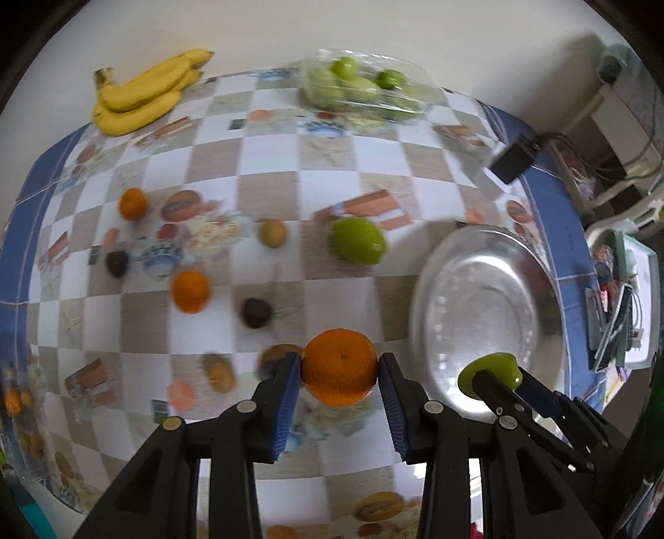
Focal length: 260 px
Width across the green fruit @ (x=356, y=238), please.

5.0cm

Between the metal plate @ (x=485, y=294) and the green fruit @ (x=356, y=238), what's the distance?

16.5cm

